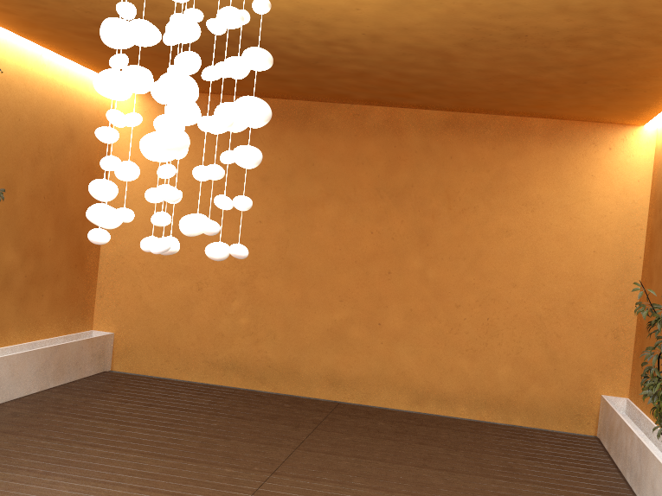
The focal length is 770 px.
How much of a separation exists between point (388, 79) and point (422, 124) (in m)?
1.30

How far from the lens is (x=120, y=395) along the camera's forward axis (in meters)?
7.05

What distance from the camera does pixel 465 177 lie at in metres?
7.53

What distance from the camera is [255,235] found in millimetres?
7926

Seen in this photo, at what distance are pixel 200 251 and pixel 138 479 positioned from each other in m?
3.53

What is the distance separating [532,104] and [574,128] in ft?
2.52

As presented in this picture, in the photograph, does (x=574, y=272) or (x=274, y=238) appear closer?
(x=574, y=272)

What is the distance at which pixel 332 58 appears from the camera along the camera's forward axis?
5889mm

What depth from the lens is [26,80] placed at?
6.68 meters

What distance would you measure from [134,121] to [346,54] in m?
2.87

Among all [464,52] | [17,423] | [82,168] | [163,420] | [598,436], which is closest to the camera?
[464,52]

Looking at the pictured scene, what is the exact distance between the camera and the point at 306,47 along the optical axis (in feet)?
18.5

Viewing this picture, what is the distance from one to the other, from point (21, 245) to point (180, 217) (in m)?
1.72

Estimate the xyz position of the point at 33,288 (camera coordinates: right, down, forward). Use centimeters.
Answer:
(-271, 37, 709)

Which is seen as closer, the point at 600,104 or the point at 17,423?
the point at 17,423

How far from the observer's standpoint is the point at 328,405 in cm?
743

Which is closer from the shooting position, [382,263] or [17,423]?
[17,423]

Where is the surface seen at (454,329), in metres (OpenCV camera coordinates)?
(1.22, 0.81, 7.53)

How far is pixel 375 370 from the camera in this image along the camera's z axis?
7674 mm

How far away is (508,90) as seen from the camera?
6321mm

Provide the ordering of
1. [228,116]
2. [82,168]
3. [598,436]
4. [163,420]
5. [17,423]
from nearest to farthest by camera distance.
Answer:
1. [228,116]
2. [17,423]
3. [163,420]
4. [598,436]
5. [82,168]

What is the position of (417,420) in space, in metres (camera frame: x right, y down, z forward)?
(0.81, 1.62, 7.16)

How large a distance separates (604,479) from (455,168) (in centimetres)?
322
